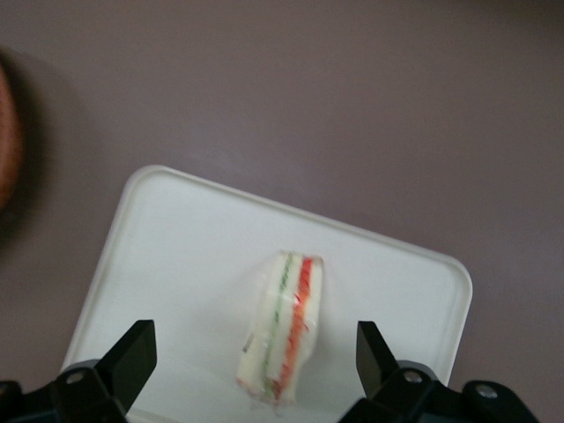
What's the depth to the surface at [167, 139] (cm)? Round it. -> 37
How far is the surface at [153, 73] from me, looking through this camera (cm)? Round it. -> 38
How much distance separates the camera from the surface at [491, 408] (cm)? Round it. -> 9
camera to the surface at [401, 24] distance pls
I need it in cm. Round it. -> 39
